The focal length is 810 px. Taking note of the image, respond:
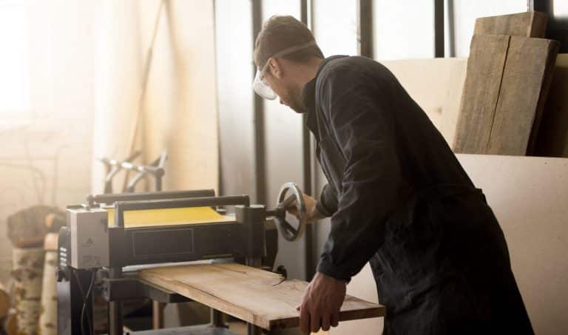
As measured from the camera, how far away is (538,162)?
2.43 m

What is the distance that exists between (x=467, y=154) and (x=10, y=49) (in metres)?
3.95

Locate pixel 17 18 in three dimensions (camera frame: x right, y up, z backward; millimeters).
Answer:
(-1853, 1038, -5648)

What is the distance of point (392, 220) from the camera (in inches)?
76.7

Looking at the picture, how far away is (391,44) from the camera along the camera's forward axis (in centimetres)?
352

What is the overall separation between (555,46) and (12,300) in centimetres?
413

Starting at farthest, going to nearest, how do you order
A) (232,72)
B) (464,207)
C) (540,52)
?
(232,72) > (540,52) > (464,207)

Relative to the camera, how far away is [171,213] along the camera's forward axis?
9.08 ft

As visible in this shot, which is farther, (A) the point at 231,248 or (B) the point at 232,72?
(B) the point at 232,72

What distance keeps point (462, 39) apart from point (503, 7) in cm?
24

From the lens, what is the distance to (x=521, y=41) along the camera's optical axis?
2.57 m

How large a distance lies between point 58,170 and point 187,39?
1.31 m

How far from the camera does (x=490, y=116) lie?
2.65 metres

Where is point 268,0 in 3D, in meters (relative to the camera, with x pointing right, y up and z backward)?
(-0.09, 0.95, -4.62)

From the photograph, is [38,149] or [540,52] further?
[38,149]

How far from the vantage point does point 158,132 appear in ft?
18.4

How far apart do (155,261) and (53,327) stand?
8.95 ft

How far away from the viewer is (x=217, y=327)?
3018 mm

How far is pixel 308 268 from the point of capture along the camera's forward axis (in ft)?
13.6

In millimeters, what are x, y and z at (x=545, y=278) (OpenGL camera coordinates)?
(776, -329, -2412)

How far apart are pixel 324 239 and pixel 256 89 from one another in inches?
71.6

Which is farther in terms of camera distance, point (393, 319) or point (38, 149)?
point (38, 149)

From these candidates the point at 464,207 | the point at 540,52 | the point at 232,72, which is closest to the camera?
the point at 464,207
